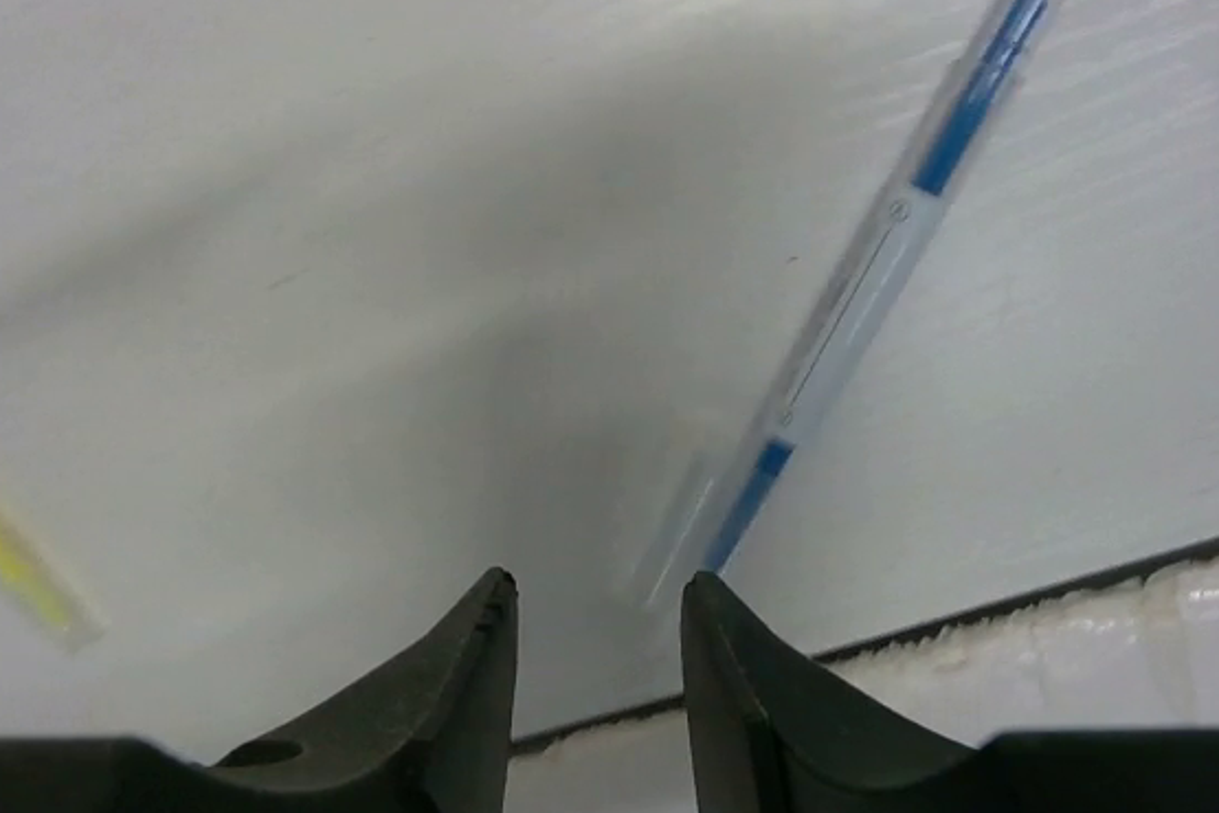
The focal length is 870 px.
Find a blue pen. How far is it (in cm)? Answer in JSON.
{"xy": [899, 225], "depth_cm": 14.6}
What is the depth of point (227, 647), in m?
0.203
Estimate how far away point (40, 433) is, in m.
0.185
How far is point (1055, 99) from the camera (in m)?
0.136
